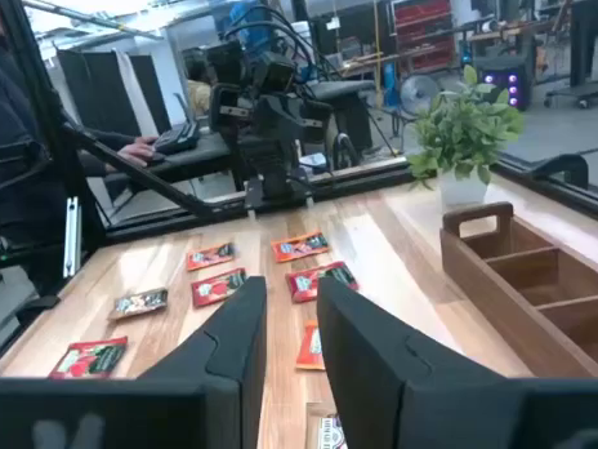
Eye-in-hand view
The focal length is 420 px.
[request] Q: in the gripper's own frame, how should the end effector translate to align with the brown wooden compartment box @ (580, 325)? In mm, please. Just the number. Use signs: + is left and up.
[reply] -223, -119
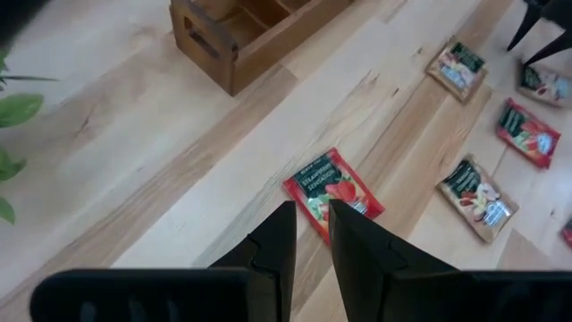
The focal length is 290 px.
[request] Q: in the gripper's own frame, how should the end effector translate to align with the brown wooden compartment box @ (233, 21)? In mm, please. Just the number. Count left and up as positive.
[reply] +67, +91
